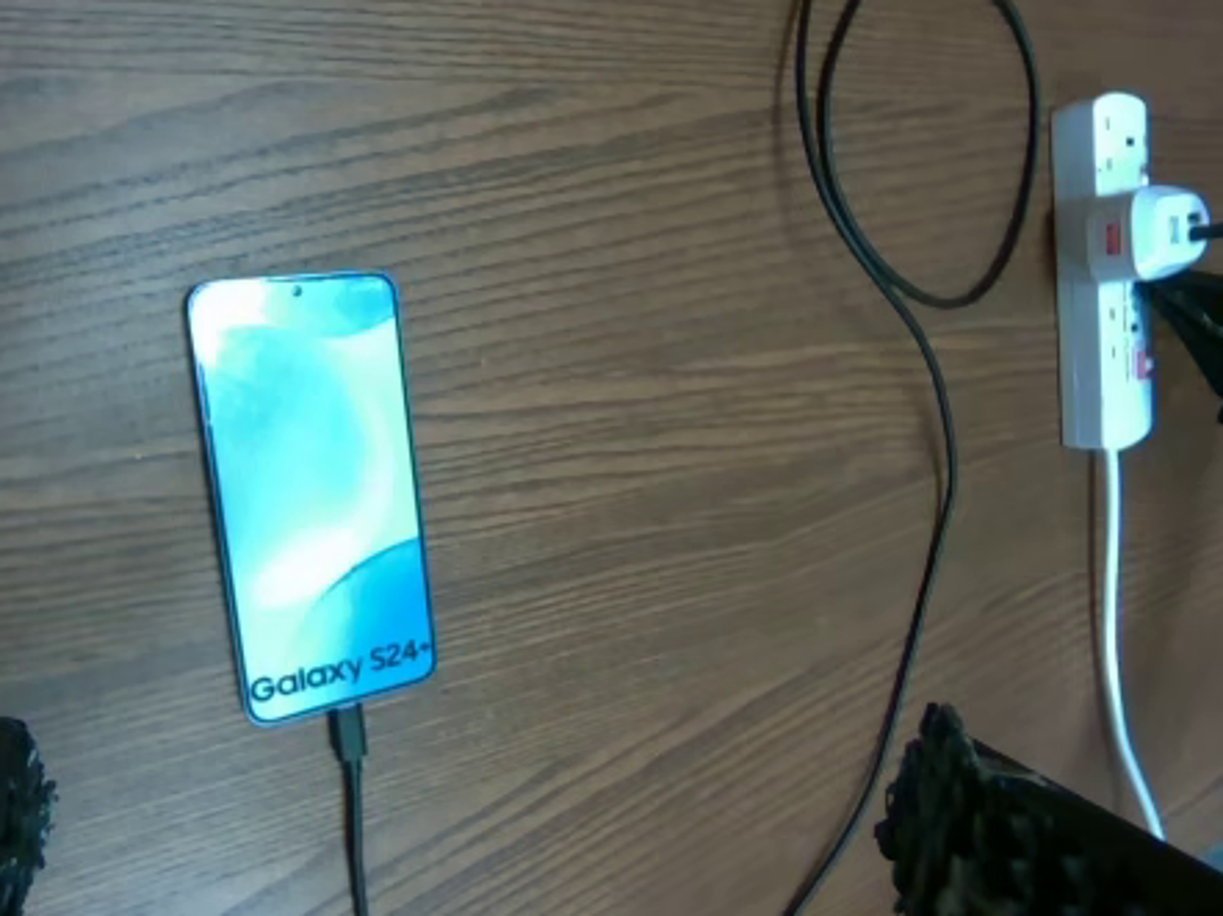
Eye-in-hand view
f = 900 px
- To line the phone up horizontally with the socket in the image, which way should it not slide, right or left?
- left
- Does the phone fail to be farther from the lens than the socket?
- yes
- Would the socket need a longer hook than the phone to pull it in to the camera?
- yes
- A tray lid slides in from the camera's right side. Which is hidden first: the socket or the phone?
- the socket
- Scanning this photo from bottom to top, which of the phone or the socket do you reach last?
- the socket
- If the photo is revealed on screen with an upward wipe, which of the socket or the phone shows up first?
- the phone
